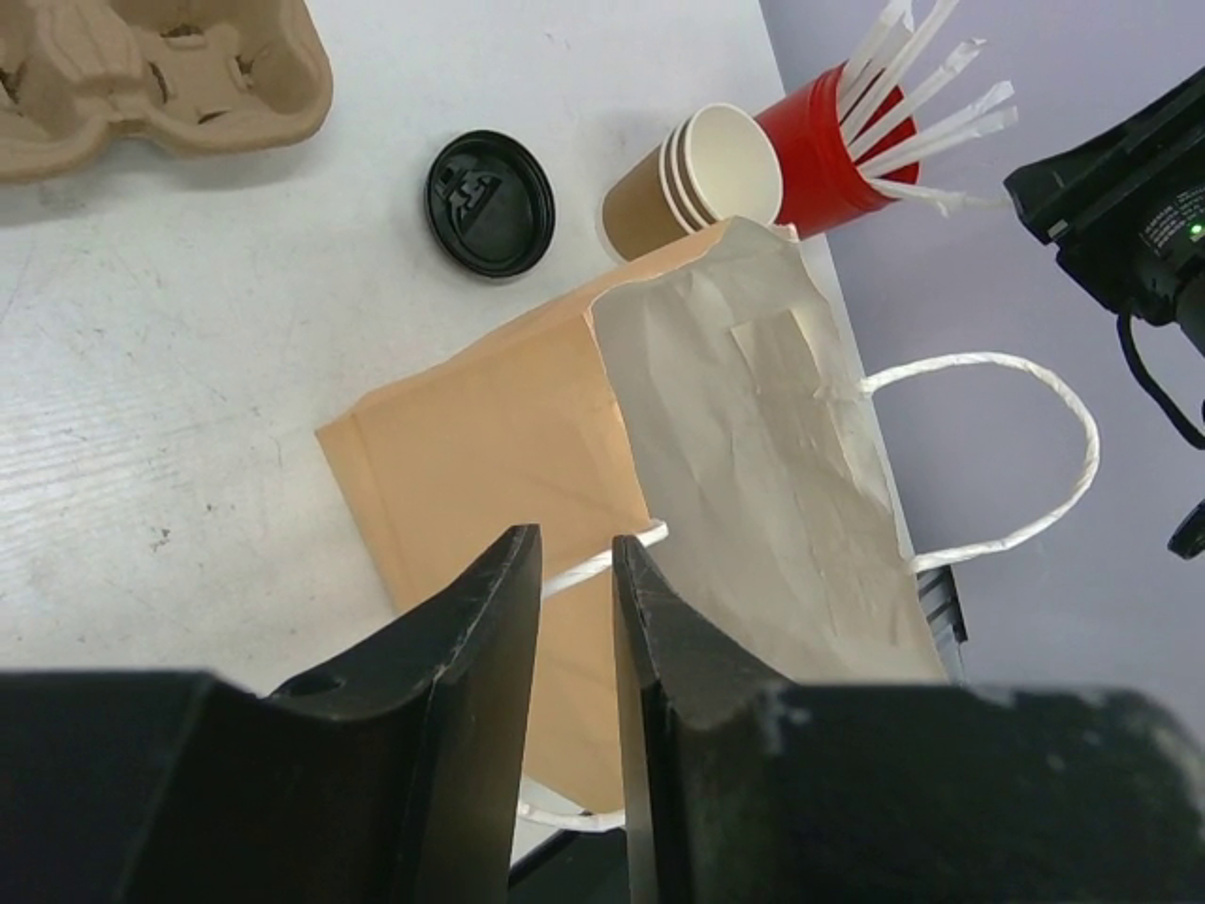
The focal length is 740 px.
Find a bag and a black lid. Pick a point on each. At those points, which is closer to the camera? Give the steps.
Bag: pixel (691, 387), depth: about 35.0 cm
Black lid: pixel (492, 211), depth: about 48.9 cm
Comparison: 35.0 < 48.9
Closer to the camera: bag
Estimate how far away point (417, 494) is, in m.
0.337
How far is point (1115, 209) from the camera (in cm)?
35.2
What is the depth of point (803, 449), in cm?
31.1
